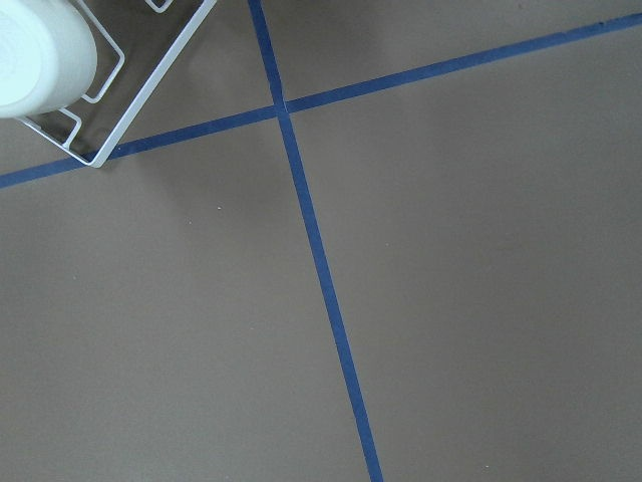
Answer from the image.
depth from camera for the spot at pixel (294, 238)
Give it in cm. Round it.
37 cm

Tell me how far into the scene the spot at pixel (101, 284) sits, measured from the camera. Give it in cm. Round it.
36 cm

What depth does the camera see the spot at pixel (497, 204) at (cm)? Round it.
37 cm

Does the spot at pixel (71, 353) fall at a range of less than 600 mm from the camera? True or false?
True

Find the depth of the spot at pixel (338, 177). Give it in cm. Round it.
37 cm

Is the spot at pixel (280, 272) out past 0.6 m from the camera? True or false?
False

